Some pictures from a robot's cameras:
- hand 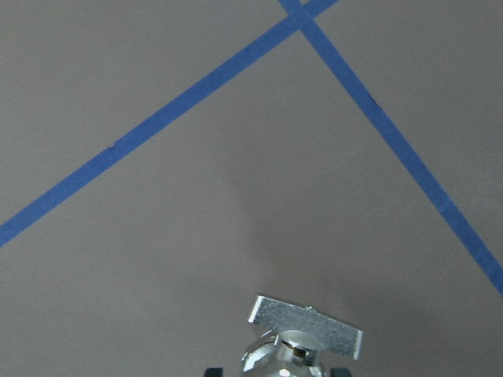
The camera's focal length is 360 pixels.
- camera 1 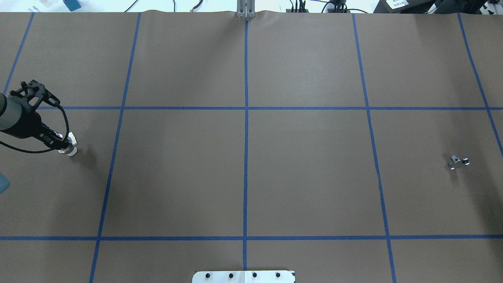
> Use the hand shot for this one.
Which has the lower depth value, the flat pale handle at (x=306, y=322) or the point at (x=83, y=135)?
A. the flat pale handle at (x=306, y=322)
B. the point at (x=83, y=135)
A
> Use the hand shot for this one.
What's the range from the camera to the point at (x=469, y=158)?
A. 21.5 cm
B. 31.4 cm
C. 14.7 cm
A
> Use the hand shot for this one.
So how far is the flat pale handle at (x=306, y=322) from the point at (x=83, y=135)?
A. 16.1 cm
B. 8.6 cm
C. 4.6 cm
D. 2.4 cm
A
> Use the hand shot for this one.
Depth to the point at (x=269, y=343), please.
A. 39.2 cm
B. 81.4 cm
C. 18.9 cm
C
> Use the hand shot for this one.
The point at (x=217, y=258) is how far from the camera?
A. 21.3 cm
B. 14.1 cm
A
